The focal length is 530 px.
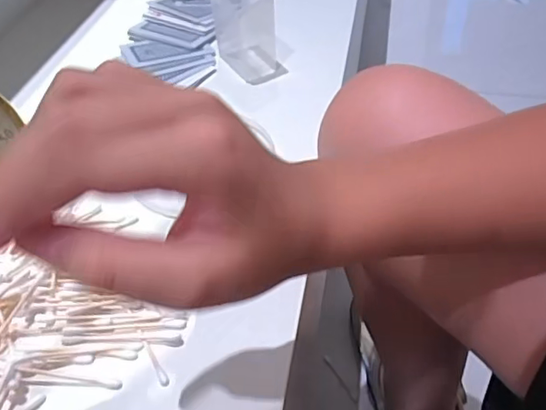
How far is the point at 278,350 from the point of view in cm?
32.2

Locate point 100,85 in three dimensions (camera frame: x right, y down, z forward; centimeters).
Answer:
(-5.6, -4.0, 17.8)

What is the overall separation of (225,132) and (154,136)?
22 millimetres

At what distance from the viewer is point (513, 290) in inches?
12.10

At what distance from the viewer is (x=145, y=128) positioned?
16.6 centimetres

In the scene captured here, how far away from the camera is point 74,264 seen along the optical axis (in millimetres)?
168

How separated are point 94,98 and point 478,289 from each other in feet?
0.812

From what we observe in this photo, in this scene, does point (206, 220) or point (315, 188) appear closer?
point (206, 220)

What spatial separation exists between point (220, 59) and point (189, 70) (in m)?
0.039

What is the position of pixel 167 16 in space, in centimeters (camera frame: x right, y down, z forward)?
(-11.5, -20.8, 58.1)

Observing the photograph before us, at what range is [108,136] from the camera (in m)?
0.162

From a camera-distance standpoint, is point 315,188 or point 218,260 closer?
point 218,260

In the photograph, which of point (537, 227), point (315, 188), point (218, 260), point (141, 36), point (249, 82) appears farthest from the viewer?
point (141, 36)

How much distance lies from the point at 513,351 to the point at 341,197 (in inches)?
6.91

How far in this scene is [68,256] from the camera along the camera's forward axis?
0.549 feet

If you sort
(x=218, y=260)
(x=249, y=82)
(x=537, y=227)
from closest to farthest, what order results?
(x=218, y=260)
(x=537, y=227)
(x=249, y=82)

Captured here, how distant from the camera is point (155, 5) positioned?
59.5cm

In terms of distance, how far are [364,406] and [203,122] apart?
58.4 cm

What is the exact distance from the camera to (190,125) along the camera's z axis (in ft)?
0.552

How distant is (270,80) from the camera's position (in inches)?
20.14

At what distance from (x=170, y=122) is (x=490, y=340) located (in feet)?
0.850

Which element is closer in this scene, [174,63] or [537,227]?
[537,227]

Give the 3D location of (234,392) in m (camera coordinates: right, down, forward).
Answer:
(-0.020, 0.103, 0.310)
